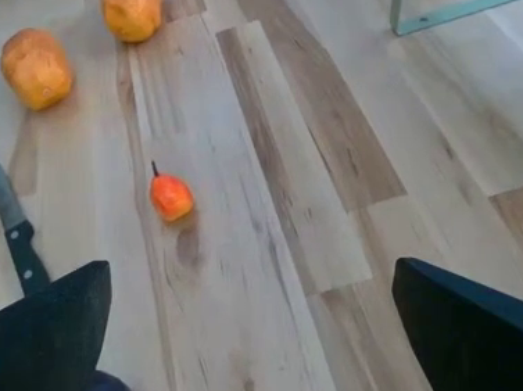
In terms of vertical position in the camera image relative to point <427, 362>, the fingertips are further up.
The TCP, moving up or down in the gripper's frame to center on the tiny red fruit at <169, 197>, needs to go 5.2 cm down.
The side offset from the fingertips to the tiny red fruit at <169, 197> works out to 4.5 cm left.
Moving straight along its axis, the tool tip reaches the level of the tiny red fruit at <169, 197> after 19.5 cm.
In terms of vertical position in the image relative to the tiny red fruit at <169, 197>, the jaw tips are further down.
